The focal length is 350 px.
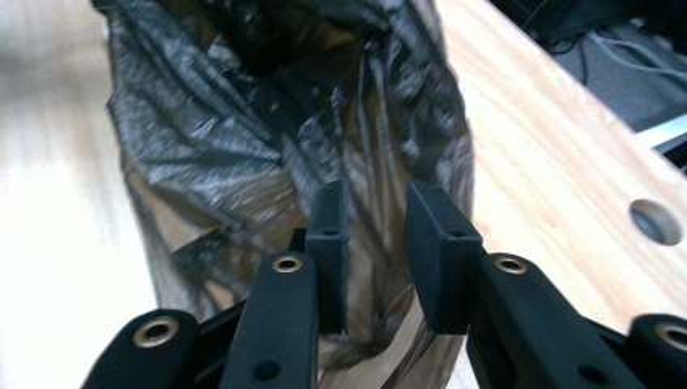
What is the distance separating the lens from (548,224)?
31.8cm

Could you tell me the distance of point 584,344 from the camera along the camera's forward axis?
0.049 m

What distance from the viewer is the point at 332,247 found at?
0.249 ft

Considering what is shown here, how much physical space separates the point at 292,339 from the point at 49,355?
9.86 inches

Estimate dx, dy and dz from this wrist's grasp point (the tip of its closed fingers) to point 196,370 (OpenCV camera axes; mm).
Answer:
(-34, 23, -53)

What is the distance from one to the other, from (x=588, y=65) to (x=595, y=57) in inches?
3.32

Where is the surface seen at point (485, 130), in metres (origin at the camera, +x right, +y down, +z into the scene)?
(0.149, -0.067, 0.368)

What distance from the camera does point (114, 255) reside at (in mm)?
252

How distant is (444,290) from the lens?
0.077m

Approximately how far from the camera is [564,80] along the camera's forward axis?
1.427ft

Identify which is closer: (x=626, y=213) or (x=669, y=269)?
(x=669, y=269)

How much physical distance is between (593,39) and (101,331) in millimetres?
2143

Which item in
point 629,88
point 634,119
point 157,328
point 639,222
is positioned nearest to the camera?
point 157,328

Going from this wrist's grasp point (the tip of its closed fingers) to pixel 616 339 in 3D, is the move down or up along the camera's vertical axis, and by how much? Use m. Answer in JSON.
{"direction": "down", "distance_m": 0.019}

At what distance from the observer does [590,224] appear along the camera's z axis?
0.324 meters

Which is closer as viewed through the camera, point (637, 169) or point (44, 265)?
point (44, 265)

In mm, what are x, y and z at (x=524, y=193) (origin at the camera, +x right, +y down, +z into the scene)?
(172, 0, 332)

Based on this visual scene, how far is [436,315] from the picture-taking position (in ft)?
0.258

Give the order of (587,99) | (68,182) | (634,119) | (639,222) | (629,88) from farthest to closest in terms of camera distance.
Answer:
1. (629,88)
2. (634,119)
3. (587,99)
4. (639,222)
5. (68,182)

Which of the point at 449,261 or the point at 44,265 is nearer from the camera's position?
the point at 449,261

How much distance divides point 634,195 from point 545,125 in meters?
0.109

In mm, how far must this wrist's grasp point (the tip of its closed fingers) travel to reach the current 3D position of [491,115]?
323

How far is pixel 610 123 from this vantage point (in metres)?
0.403

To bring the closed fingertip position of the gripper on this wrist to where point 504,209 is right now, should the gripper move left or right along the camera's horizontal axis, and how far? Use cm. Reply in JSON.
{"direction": "right", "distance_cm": 13.8}

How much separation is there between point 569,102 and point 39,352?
0.536m

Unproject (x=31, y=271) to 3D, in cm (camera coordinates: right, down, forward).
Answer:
(-21.3, 5.3, 23.9)

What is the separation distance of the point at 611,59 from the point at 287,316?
2.084 metres
